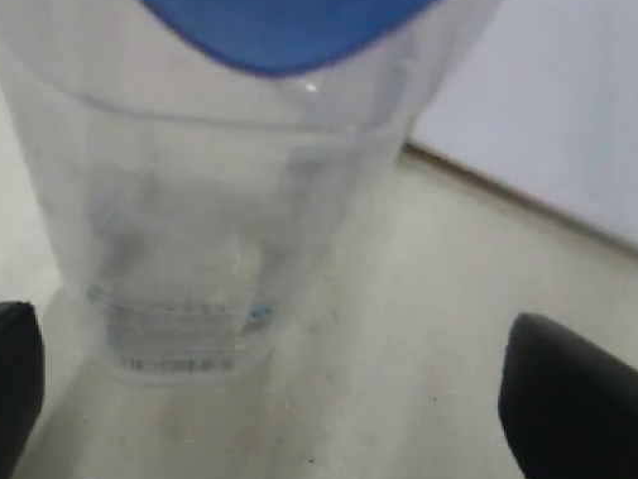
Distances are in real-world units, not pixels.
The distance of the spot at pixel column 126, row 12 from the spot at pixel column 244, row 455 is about 18.0cm.
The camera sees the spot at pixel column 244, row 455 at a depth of 17.8cm.
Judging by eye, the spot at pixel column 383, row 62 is 27.1cm from the camera.
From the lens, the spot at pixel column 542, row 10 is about 31.6cm away.
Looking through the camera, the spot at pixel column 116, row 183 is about 21.1cm away.
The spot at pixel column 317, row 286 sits 21.0cm from the camera.
